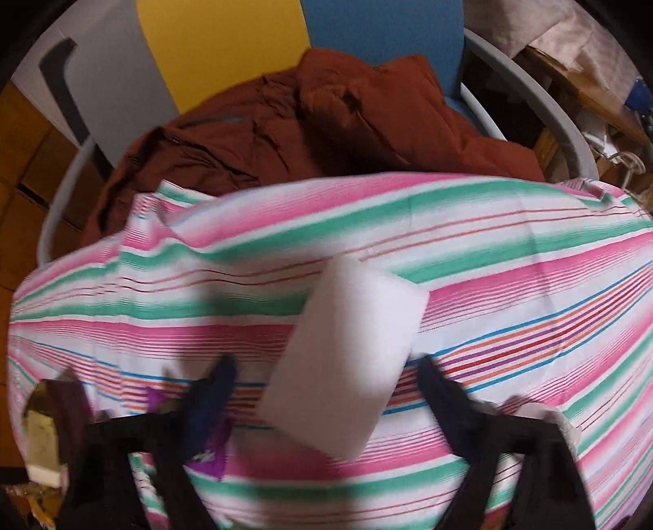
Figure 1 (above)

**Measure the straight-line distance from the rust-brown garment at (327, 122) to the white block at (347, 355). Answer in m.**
Approximately 0.216m

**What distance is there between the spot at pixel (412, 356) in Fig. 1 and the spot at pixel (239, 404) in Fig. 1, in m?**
Approximately 0.110m

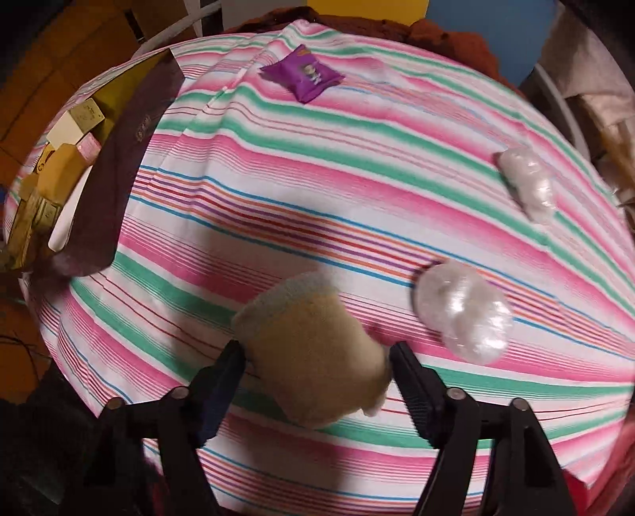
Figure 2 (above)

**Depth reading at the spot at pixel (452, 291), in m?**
Approximately 0.116m

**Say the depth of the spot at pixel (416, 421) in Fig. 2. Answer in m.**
Approximately 0.076m

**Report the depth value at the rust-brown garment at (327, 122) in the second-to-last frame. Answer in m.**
Approximately 0.211m

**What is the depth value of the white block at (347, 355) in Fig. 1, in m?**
Approximately 0.117m

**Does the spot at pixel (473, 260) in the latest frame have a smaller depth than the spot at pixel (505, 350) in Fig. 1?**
No

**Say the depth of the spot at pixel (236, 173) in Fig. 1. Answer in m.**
Approximately 0.367m

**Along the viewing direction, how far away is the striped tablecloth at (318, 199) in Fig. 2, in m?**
Approximately 0.163m

